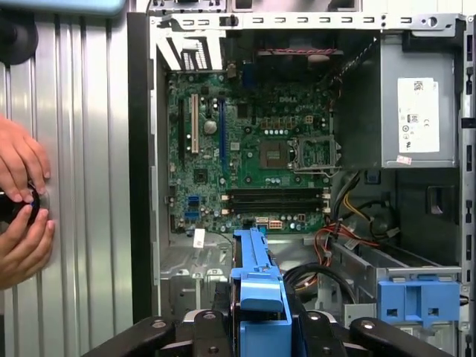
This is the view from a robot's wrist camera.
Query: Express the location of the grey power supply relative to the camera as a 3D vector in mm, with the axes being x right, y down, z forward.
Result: 188, -82, 305
